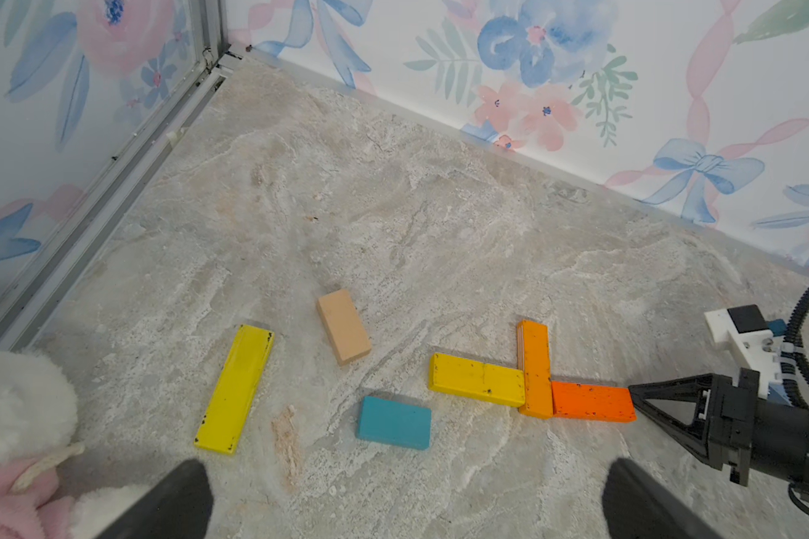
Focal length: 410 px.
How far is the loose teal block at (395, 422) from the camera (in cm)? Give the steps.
True size ≈ 5.9 cm
Edges: (359, 416), (430, 429)
Size in the image = √((430 − 359)² + (429 − 416)²) = 72 px
Depth = focal length × true size / size in the image = 410 × 5.9 / 72 = 33.6 cm
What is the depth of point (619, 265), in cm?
52.2
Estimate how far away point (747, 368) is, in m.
0.356
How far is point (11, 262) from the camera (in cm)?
35.5
